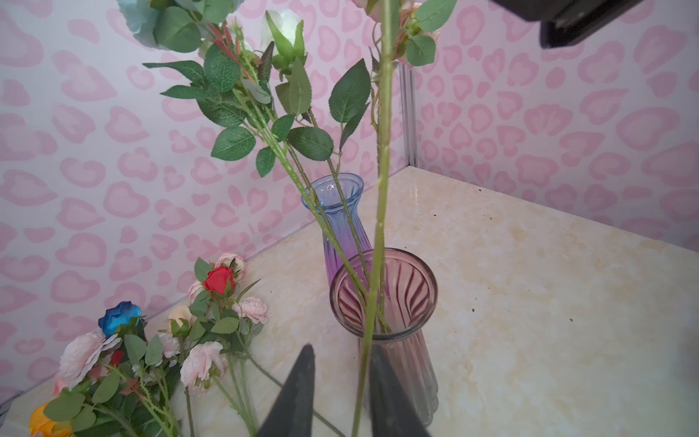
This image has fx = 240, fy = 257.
How much does the wrist need to advance for the fingertips to be even with the pink peony @ <251, 308>?
Answer:
0.280 m
Robot, how far forward along the tool axis is the pink rose @ <205, 354> from your fingertips?
Answer:
0.216 m
From the jaws, how far left or right is the pink peony @ <251, 308>?
Answer:
left 0.162 m
